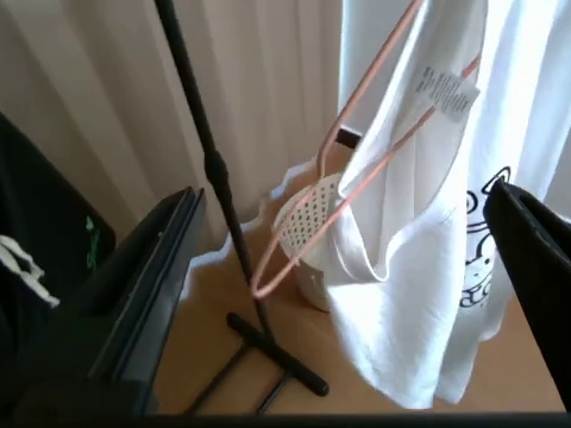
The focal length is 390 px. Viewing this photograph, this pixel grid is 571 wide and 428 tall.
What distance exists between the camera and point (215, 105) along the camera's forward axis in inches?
44.46

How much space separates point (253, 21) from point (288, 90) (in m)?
0.326

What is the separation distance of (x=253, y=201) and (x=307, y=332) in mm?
560

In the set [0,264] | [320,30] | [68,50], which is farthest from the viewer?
[320,30]

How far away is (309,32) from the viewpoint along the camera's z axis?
1.305 meters

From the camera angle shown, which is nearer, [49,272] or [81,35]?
[49,272]

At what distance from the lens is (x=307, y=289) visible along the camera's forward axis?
1226 millimetres

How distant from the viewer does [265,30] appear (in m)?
1.135

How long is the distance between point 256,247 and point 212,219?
232 millimetres

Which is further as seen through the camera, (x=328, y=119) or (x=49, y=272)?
(x=328, y=119)

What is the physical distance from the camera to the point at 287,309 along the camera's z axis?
133.9cm

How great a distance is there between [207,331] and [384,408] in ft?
2.019

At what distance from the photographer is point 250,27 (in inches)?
42.62

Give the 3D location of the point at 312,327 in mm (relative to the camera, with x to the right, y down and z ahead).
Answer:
(91, 375, 1284)

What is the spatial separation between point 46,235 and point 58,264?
0.045 m

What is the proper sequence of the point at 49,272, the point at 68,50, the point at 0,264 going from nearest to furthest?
1. the point at 0,264
2. the point at 49,272
3. the point at 68,50

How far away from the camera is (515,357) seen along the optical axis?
3.767 ft

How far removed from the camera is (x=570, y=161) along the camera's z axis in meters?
1.174

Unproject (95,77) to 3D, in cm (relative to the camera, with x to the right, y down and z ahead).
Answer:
(-39.0, -28.2, 83.8)

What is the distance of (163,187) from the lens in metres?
1.146

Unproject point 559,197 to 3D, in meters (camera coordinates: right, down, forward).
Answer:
(0.955, -0.056, 1.279)

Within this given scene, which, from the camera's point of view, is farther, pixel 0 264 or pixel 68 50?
pixel 68 50

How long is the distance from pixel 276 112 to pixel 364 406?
0.988m
